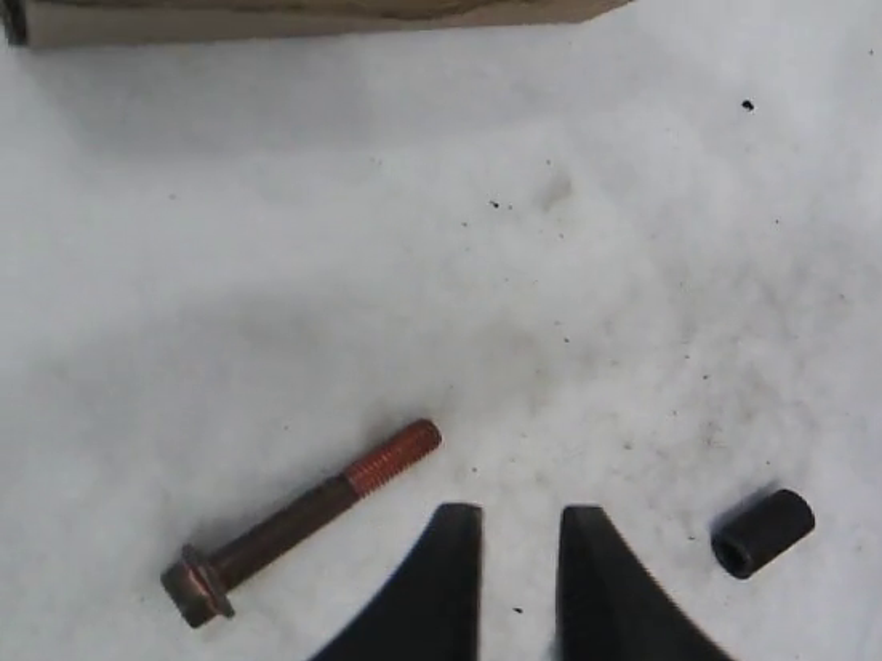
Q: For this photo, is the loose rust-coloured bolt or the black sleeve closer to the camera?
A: loose rust-coloured bolt
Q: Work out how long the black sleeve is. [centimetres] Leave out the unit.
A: 3.8
